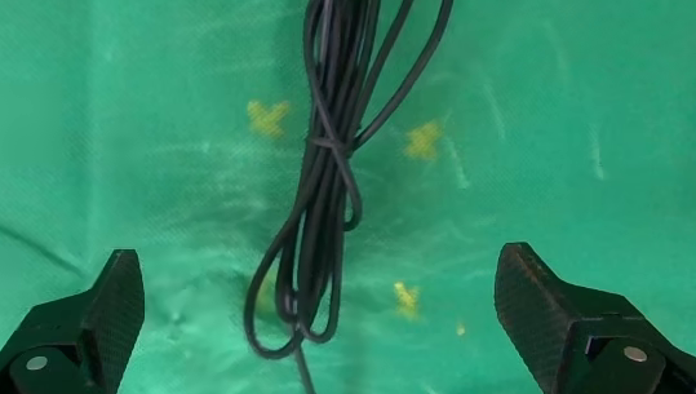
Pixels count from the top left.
the point at (647,286) distance from lens: 23.5 centimetres.
the point at (435,295) depth (from camera): 20.7 centimetres.
distance from camera to the point at (87,189): 16.5 centimetres.
the point at (369,87) observed depth: 18.5 centimetres.
